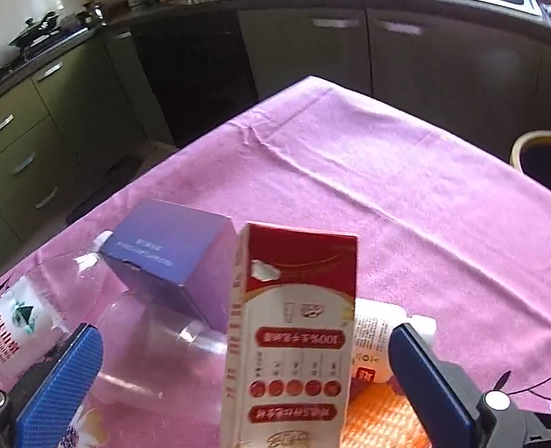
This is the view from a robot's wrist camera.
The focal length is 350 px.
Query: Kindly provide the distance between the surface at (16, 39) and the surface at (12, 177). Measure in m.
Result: 0.73
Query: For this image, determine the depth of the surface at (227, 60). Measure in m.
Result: 1.05
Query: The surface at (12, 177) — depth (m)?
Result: 1.23
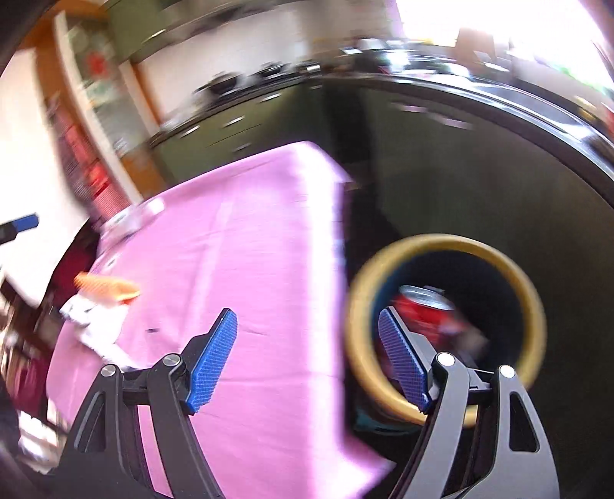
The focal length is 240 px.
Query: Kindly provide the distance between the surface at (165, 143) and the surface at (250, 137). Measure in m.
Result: 0.68
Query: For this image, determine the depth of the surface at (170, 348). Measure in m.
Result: 0.21
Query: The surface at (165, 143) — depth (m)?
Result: 1.46
